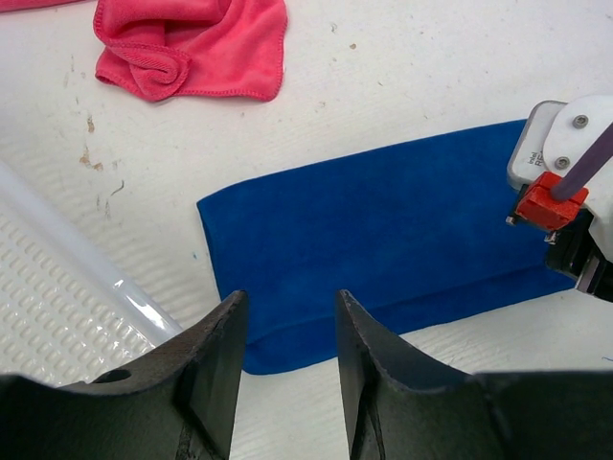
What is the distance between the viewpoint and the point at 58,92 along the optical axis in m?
0.34

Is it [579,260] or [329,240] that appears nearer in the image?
[579,260]

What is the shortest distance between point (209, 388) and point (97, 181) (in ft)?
0.98

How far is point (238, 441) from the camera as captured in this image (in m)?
0.28

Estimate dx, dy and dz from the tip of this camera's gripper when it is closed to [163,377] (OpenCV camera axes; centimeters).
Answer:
(-2.0, 0.2, -7.9)

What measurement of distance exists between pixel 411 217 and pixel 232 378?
0.810 feet

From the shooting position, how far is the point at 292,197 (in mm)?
322

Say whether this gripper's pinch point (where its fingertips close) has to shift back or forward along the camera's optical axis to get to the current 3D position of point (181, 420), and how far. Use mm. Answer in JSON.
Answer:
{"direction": "back", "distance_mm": 82}

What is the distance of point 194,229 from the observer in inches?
12.48

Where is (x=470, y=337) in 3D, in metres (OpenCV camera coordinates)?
(0.132, 0.087, 0.310)

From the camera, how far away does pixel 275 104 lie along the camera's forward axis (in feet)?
1.13

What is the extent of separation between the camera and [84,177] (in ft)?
1.05

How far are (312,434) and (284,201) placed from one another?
0.19m

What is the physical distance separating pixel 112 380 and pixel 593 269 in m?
0.22

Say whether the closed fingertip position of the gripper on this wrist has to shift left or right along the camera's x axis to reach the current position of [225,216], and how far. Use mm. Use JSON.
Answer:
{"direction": "left", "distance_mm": 65}

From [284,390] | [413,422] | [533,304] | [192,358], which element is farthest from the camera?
[533,304]

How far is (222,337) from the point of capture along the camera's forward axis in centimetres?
9.8

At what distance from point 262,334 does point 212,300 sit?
0.166 ft

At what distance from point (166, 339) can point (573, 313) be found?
34.3cm

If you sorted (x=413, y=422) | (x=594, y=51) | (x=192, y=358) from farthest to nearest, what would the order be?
(x=594, y=51) → (x=192, y=358) → (x=413, y=422)

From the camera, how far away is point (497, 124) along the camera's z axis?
1.138 ft

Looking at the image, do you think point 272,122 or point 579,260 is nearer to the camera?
point 579,260

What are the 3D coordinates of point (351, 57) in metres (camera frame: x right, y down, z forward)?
(0.038, -0.169, 0.358)

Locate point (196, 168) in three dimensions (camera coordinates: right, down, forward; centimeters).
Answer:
(-10.2, -5.7, 32.8)

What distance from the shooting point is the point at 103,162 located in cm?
32.5

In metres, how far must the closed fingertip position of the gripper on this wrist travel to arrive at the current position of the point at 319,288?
0.16

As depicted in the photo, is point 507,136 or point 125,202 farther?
point 507,136
